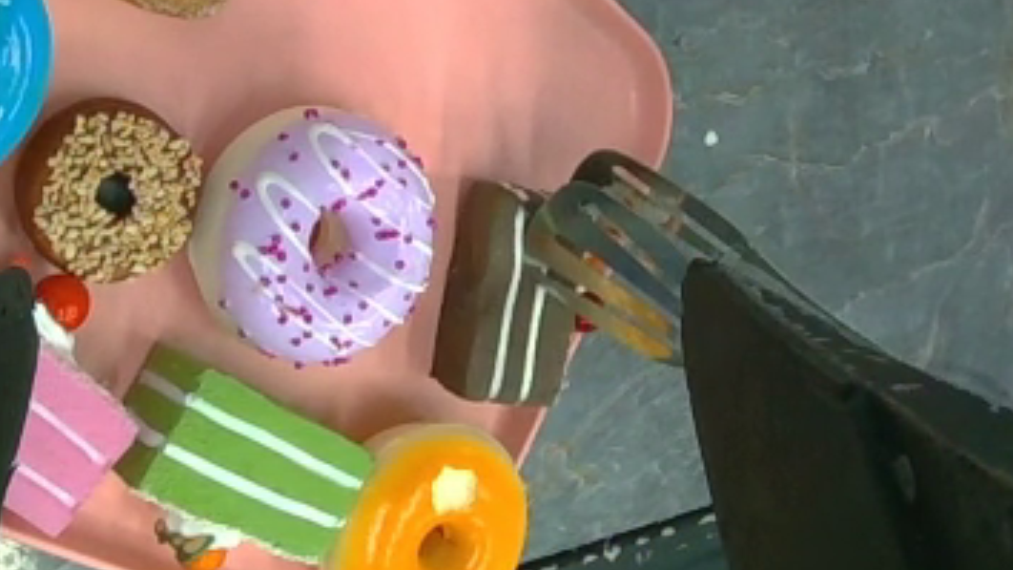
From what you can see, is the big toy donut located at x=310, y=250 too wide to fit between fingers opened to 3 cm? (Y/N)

Y

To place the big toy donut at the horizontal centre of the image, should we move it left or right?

right

